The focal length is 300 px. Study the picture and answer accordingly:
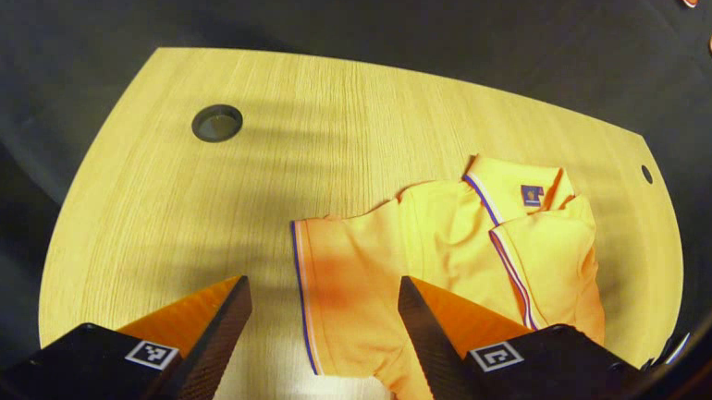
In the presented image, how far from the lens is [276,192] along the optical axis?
26.9 centimetres

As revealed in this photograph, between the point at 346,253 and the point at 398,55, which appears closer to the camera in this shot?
the point at 346,253

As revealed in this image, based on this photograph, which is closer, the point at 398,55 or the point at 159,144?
the point at 159,144

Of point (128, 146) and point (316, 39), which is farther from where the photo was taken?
point (316, 39)

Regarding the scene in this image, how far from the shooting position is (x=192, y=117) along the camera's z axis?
11.26 inches

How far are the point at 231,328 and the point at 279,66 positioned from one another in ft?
1.155

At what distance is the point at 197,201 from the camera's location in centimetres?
24.6

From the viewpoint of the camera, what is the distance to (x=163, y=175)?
0.248 meters

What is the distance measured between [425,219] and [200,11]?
379mm

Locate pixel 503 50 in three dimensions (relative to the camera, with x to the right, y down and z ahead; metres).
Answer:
(0.221, -0.230, 0.335)

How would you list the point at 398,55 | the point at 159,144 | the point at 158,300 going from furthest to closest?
the point at 398,55 → the point at 159,144 → the point at 158,300

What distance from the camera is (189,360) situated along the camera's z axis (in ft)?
0.240

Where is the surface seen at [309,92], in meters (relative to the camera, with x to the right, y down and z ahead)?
(-0.055, -0.146, 0.330)

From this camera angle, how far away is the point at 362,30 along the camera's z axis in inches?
12.41

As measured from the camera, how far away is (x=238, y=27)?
29.2 centimetres

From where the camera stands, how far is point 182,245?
0.224 m

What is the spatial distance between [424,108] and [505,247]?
0.215 metres

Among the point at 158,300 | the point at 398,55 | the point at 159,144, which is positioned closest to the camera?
the point at 158,300

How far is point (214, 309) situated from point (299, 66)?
348 millimetres

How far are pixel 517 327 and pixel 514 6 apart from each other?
386mm

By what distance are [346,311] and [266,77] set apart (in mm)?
315

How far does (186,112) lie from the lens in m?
0.287

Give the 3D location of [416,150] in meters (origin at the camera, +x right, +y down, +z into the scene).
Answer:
(0.069, -0.062, 0.322)
